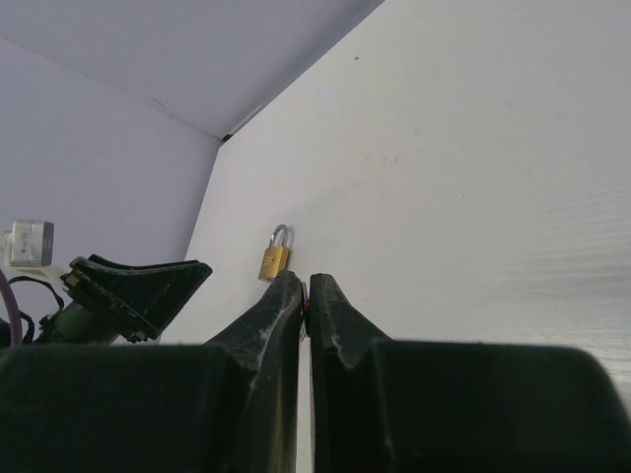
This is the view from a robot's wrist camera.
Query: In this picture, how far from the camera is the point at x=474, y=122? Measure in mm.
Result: ~301 millimeters
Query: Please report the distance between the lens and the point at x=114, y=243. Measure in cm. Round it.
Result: ~81 centimeters
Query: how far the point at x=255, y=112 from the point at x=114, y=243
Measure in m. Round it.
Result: ~0.41 meters
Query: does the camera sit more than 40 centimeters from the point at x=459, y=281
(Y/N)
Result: N
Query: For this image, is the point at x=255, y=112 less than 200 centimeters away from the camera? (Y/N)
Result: Y
